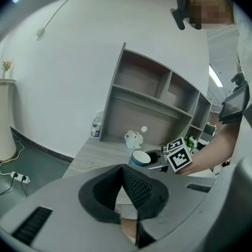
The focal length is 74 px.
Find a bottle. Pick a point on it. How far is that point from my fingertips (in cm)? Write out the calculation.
Where the fingertips would meet: pixel (129, 159), depth ≈ 11.0 cm
Bottle: pixel (96, 127), depth ≈ 43.4 cm
Ahead = object depth − fingertip depth = 43.4 − 11.0 = 32.4 cm
Right of the fingertips ≈ -17.3 cm
Down from the fingertips ≈ -4.3 cm
Distance = √(ahead² + right² + down²) = √(32.4² + (-17.3)² + (-4.3)²) = 37.0 cm
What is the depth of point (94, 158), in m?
0.310
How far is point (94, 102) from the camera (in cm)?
51.4
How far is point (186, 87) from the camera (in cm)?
45.4
